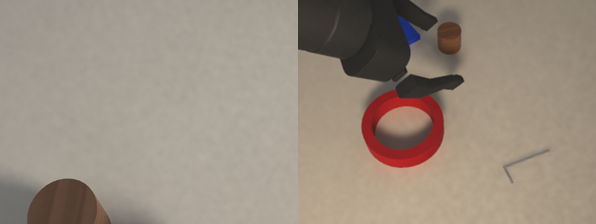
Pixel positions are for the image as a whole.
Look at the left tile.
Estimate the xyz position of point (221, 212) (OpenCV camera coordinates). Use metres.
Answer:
(0.037, 0.051, 0.198)

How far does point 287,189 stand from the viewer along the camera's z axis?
200 mm

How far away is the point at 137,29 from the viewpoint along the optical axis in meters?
0.284

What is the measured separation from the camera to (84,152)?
229mm

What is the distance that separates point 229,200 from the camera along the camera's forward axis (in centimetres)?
20.1

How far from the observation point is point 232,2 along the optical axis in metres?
0.285

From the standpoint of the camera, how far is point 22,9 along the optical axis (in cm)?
32.0

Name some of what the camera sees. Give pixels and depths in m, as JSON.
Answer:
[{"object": "cylinder", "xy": [71, 222], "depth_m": 0.172}]

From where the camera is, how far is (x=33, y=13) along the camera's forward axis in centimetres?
31.4

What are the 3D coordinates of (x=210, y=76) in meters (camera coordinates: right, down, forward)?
(0.039, -0.023, 0.249)

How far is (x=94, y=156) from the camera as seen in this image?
0.743 ft
